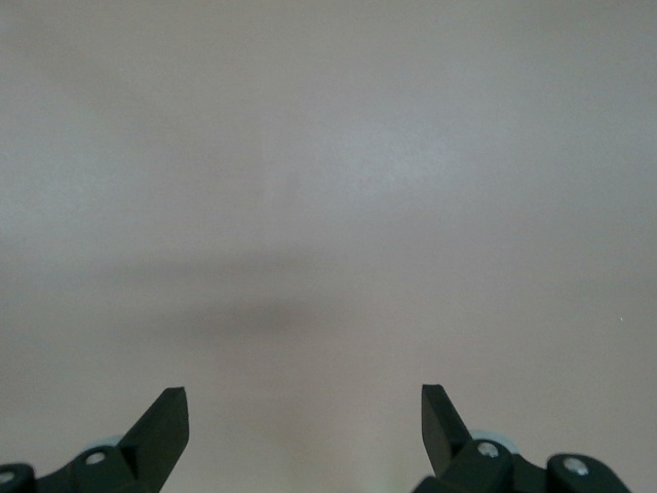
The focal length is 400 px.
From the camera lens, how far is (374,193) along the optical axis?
61.2 cm

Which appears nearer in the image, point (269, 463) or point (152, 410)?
point (152, 410)

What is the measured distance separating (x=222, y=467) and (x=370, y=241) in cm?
46.8

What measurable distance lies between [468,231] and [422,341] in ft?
0.628

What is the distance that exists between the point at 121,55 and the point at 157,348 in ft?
1.502

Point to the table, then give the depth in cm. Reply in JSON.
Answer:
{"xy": [305, 407], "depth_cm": 66.6}

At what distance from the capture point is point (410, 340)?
0.646m

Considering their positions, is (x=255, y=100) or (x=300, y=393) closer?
(x=255, y=100)

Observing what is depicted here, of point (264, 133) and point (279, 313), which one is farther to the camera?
point (279, 313)

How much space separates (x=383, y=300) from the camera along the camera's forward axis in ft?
2.089

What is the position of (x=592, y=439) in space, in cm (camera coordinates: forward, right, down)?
(66.8, 44.4, 32.4)

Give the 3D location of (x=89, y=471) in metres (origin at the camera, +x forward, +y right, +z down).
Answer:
(0.098, -0.060, 0.056)

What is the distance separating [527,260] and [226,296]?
48.1 cm

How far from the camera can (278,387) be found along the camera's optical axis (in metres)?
0.661

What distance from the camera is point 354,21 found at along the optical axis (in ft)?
1.884

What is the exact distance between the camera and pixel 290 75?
587 mm

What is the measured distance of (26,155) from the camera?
23.98 inches

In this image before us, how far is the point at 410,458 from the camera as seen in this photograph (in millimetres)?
678
